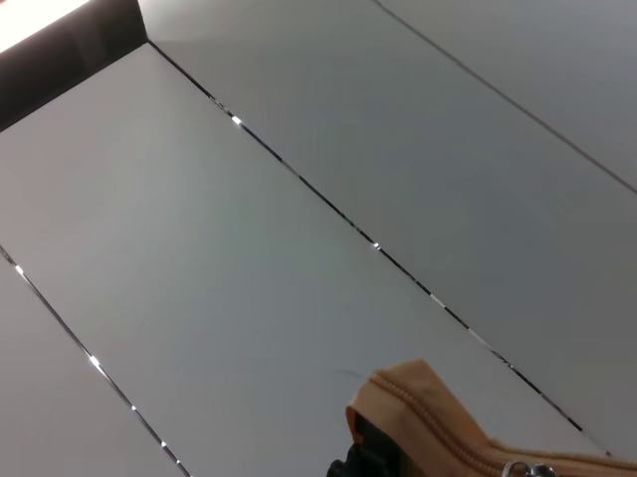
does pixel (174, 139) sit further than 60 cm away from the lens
Yes
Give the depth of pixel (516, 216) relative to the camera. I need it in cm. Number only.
68.7
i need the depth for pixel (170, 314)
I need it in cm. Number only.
85.8
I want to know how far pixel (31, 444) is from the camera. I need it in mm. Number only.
779
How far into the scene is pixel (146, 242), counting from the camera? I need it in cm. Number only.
90.8
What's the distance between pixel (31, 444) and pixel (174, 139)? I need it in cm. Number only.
49.4
